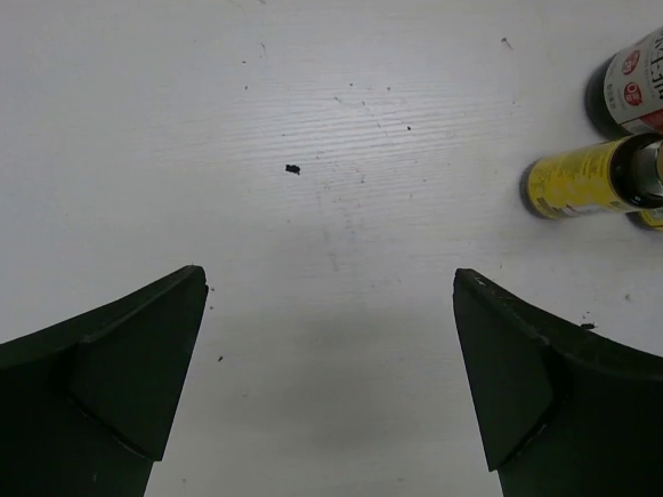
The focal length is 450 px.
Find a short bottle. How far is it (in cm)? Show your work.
Location: (639, 171)
Endpoints: (616, 140), (625, 212)
Span in the image = √((625 − 616)² + (212 − 140)²) = 73 px
Actual span ≈ 3.6 cm
Distance from the camera = focal length × actual span / span in the image = 450 × 3.6 / 73 = 22.2 cm
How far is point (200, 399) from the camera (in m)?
0.314
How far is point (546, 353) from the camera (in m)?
0.081
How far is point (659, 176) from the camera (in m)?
0.188
